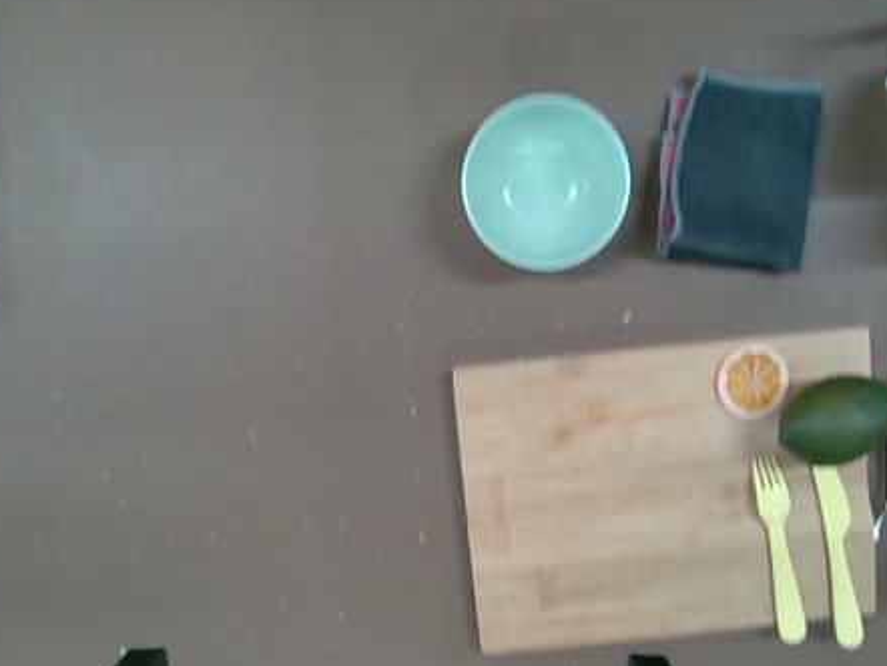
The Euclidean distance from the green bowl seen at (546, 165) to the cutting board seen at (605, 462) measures 23.4 cm.
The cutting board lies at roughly 61.6 cm from the camera.
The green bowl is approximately 11.9 cm in width.
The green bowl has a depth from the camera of 58.3 cm.
